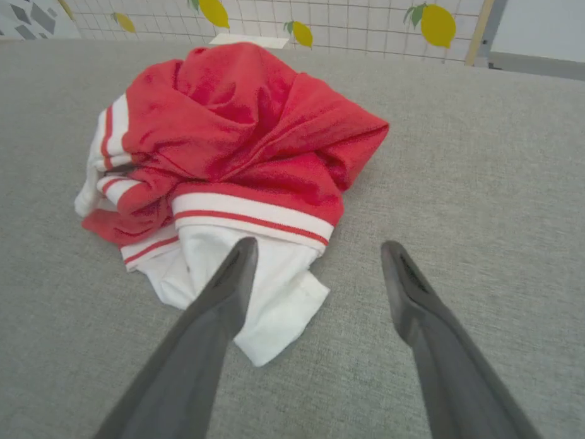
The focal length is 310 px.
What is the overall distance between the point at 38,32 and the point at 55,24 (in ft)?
0.378

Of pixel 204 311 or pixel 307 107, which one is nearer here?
pixel 204 311

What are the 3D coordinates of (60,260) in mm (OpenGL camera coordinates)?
(-150, -27, -206)

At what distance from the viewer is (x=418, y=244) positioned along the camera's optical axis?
0.593ft

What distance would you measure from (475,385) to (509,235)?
154 mm

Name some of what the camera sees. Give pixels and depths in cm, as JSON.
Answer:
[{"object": "garment", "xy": [245, 132], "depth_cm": 15.4}]

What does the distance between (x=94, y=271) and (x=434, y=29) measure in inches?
31.41

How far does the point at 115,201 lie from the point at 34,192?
0.136m

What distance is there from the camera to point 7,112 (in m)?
0.322

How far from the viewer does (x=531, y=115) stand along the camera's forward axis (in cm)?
24.2

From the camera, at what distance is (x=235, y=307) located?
86mm

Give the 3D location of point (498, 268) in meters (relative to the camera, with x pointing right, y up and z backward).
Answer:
(0.115, -0.027, -0.167)

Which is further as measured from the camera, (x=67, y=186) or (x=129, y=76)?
(x=129, y=76)

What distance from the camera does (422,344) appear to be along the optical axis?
73 mm

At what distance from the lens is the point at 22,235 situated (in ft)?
0.727

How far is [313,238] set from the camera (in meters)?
0.163

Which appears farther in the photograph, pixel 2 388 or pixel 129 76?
pixel 129 76

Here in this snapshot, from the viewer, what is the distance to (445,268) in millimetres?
171
